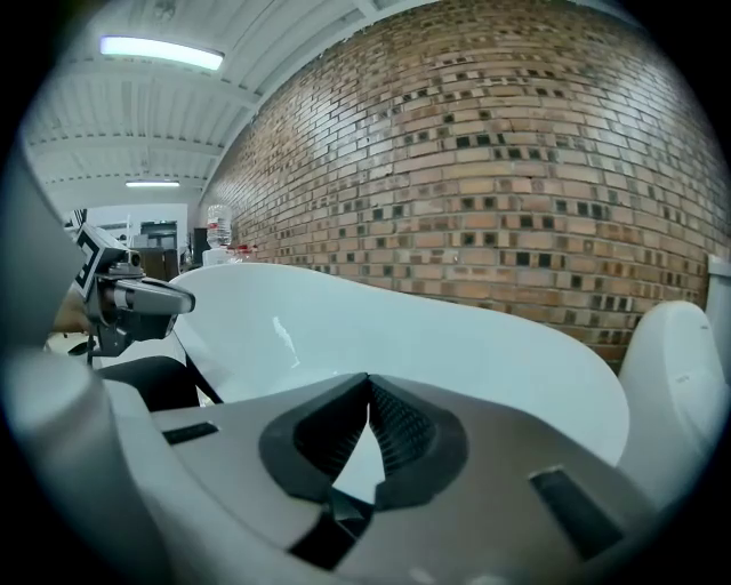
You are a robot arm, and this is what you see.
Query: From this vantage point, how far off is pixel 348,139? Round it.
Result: Around 69 cm.
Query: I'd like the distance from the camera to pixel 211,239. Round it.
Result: Around 136 cm.
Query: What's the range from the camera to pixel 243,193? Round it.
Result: Around 143 cm.
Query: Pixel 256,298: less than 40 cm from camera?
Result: No.
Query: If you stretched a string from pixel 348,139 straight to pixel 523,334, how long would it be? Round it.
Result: Around 107 cm.
